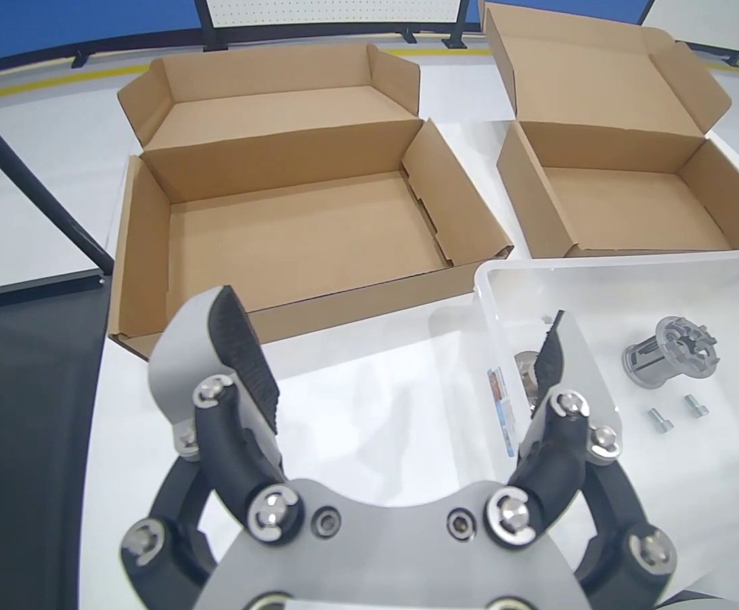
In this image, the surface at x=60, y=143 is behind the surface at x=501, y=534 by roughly 114.7 centimetres.
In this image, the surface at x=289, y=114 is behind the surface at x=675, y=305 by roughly 7.1 centimetres.
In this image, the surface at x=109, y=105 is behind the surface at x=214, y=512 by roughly 109.4 centimetres.
